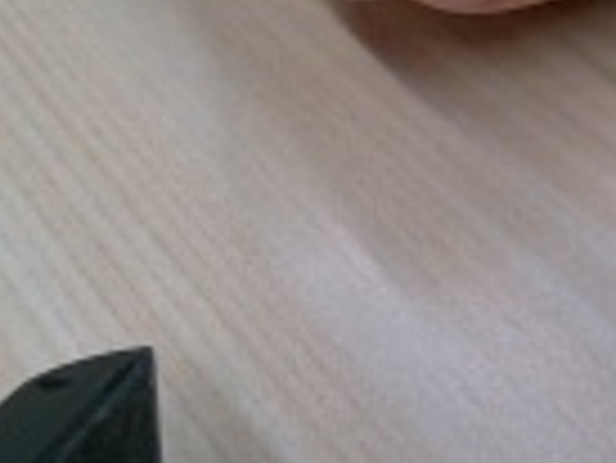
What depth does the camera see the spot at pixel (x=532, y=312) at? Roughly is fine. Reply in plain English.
The spot at pixel (x=532, y=312) sits about 11 centimeters away.
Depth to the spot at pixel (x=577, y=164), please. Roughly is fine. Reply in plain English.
The spot at pixel (x=577, y=164) sits about 13 centimeters away.
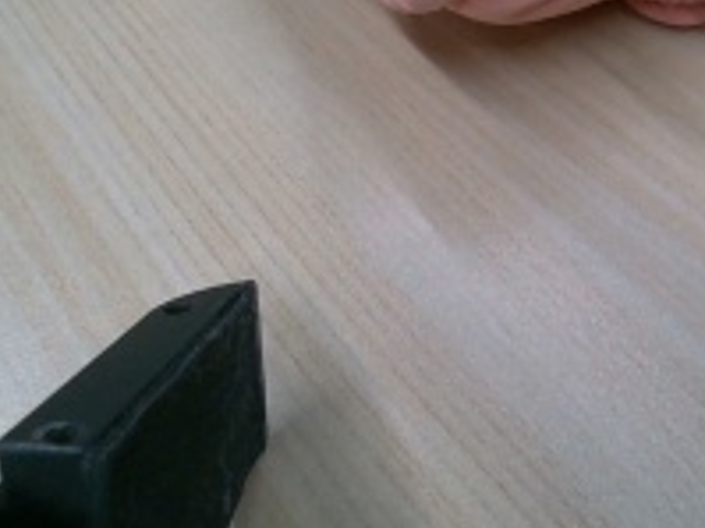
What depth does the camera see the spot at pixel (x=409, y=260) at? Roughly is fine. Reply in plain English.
The spot at pixel (x=409, y=260) sits about 12 centimeters away.
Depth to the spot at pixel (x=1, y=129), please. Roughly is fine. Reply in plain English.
The spot at pixel (x=1, y=129) sits about 14 centimeters away.
